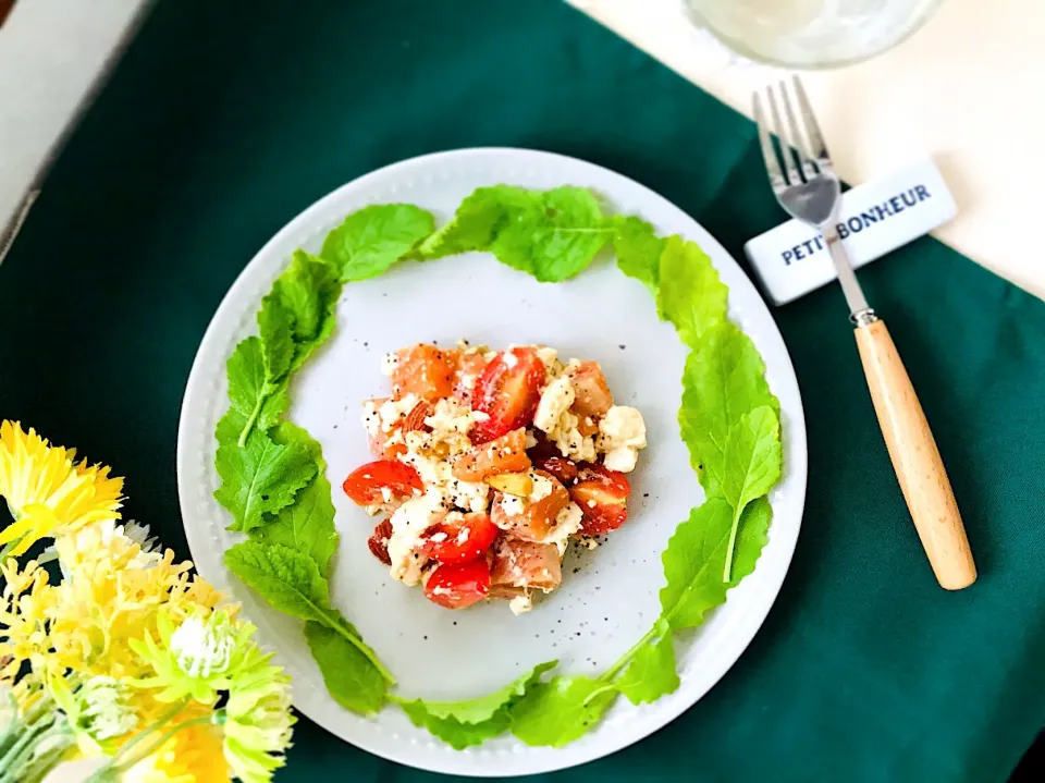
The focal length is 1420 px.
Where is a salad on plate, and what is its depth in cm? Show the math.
Position in the image: (493, 469)
Edge pixels: (369, 539), (635, 408)
Span in pixels = √((635 - 369)² + (539 - 408)²) = 297 px
Physical span ≈ 10.7 cm
Depth = focal length · physical span / span in pixels = 1420 · 10.7 / 297 = 51.2 cm
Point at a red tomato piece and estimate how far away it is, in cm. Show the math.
Position in the image: (507, 392)
Edge pixels: (482, 442), (530, 349)
Span in pixels = √((530 - 482)² + (442 - 349)²) = 105 px
Physical span ≈ 3.8 cm
Depth = focal length · physical span / span in pixels = 1420 · 3.8 / 105 = 51.4 cm
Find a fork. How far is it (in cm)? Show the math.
Position in the image: (872, 338)
Edge pixels: (772, 89), (963, 586)
Span in pixels = √((963 - 772)² + (586 - 89)²) = 532 px
Physical span ≈ 19.6 cm
Depth = focal length · physical span / span in pixels = 1420 · 19.6 / 532 = 52.3 cm
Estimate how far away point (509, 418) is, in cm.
51.1
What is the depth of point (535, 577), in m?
0.51
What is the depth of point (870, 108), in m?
0.55
